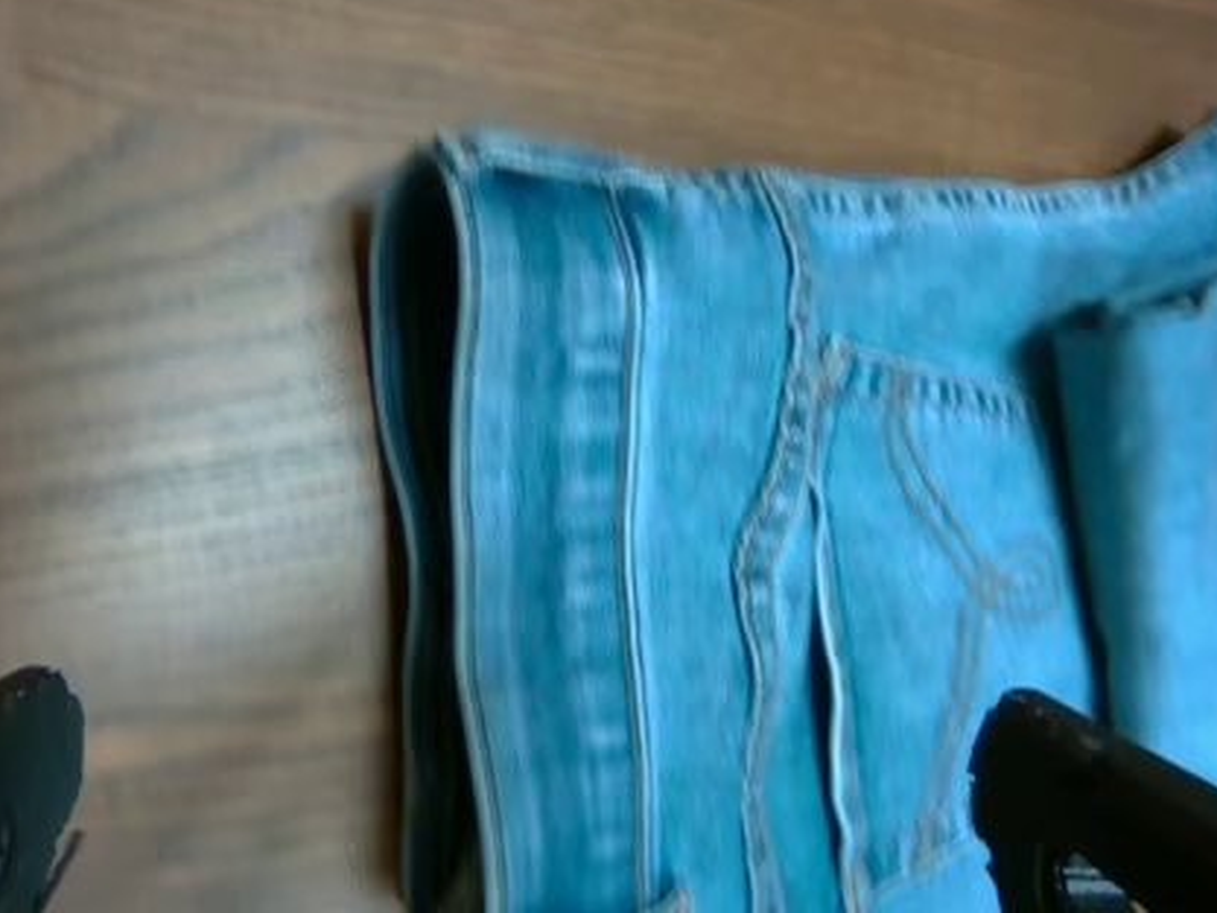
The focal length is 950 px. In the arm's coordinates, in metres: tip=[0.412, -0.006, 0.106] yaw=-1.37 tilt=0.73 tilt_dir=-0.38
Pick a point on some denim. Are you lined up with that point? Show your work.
Denim: pixel (871, 447)
Going straight down, the gripper lands at: (284, 619)
Error right in the image ≈ 0.154 m
Error up in the image ≈ 0.042 m
Image right, in the arm's axes = (cos(yaw), sin(yaw)) = (cos(-1.37), sin(-1.37)) = (0.199, -0.980)
Image up, in the arm's axes = (-sin(yaw), cos(yaw)) = (0.980, 0.199)
Move = error right × image right + error up × image up = 0.154 × (0.199, -0.980) + 0.042 × (0.980, 0.199) = (0.072, -0.143) m
New position = tip + move = (0.412, -0.006) + (0.072, -0.143) = (0.484, -0.149) m
Length of the move = √(0.072² + (-0.143)²) = 0.160 m
Lined up (within 0.02 m)? 0.160 ≥ 0.02, so no
